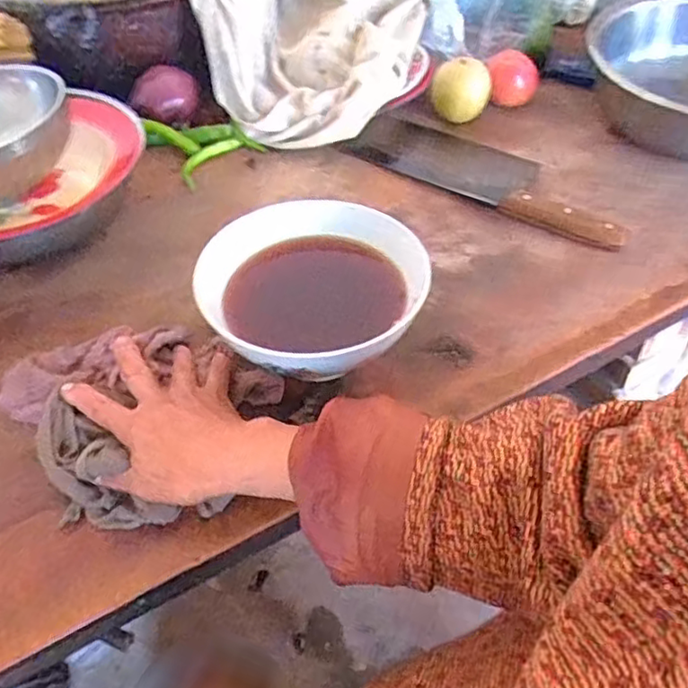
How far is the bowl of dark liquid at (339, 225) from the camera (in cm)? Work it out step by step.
Edge pixels: (191, 287), (431, 287)
Real span ~ 19.2 cm
Apparent span = 431 - 191 = 240 px
Focal length ~ 640 px
Depth = focal length * real span / apparent span = 640 * 19.2 / 240 = 51.2 cm
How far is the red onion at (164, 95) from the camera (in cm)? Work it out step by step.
Edge pixels: (129, 95), (199, 95)
Real span ~ 8.0 cm
Apparent span = 199 - 129 = 70 px
Depth = focal length * real span / apparent span = 640 * 8.0 / 70 = 73.1 cm
